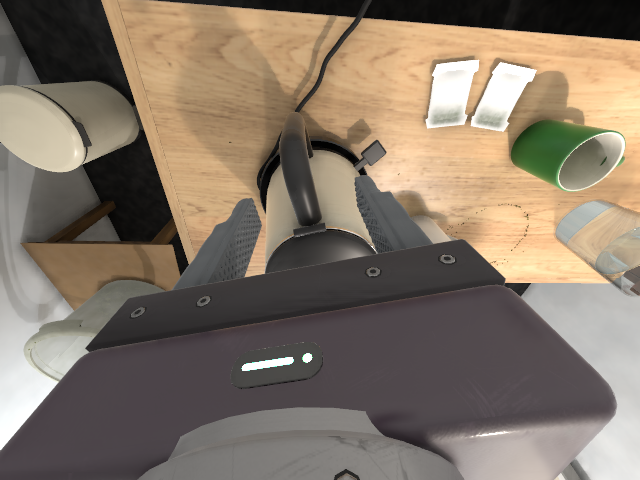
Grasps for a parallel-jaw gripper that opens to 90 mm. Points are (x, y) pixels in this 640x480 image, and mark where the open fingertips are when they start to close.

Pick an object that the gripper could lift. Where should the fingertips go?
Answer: [[544, 185], [598, 122]]

